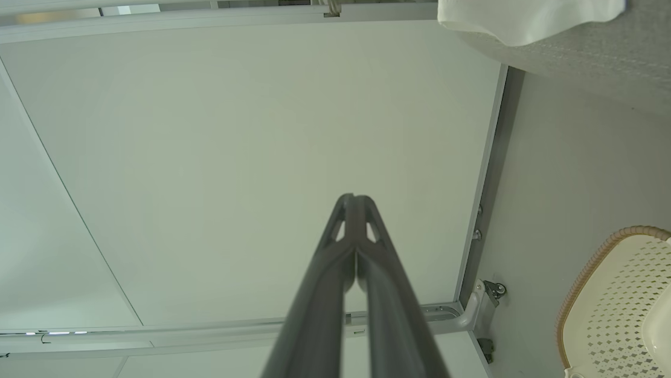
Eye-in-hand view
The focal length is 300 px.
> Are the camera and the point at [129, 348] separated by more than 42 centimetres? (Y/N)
Y.
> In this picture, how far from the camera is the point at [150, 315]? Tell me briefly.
Around 108.2 centimetres.
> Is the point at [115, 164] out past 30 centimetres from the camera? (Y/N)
Y.
